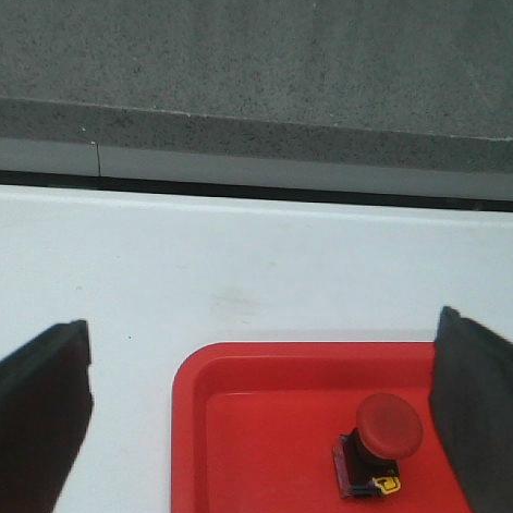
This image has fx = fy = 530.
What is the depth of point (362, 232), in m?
0.532
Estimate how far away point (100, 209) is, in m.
0.503
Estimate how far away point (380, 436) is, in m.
0.301
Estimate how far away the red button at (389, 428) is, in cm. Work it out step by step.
True size ≈ 3.7 cm
Opposite edges: (389, 393), (389, 459)
Size in pixels = 459 − 393 = 66 px
Depth = focal length × true size / size in pixels = 530 × 3.7 / 66 = 29.7 cm
